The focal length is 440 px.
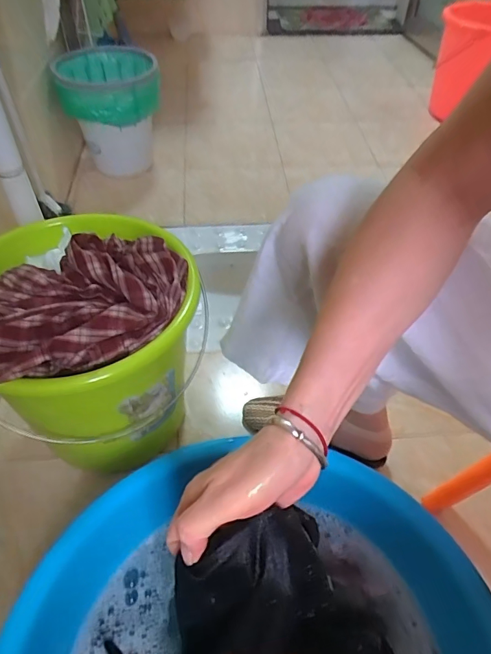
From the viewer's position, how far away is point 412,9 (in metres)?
2.022

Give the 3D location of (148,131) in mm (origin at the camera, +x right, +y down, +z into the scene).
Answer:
(-266, -535, 1190)

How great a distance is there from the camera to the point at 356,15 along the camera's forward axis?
90.84 inches

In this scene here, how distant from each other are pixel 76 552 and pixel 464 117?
55.0 cm

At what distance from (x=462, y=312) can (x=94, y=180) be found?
105.9 cm

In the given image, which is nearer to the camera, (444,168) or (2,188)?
(444,168)

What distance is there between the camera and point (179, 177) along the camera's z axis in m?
1.311

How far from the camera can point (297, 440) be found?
0.283m

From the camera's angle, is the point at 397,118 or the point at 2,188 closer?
the point at 2,188

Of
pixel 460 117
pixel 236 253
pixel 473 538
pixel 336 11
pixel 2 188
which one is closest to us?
pixel 460 117

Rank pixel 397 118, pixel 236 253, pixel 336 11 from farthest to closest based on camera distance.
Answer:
1. pixel 336 11
2. pixel 397 118
3. pixel 236 253

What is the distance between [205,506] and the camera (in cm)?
26.8

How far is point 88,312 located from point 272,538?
1.019 ft

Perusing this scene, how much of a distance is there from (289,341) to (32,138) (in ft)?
3.000

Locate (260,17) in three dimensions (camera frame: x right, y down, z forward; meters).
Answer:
(0.070, -1.477, 2.081)

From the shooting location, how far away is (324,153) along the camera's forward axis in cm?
137.2

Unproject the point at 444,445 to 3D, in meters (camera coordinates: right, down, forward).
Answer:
(0.331, 0.197, 0.723)

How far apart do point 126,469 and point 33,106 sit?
87.7cm

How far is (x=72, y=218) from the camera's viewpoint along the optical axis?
2.147 feet

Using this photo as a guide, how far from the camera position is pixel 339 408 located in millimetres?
304

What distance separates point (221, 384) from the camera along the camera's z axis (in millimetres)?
815

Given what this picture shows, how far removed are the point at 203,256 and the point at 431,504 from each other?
2.370 feet

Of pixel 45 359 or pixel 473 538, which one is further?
pixel 473 538
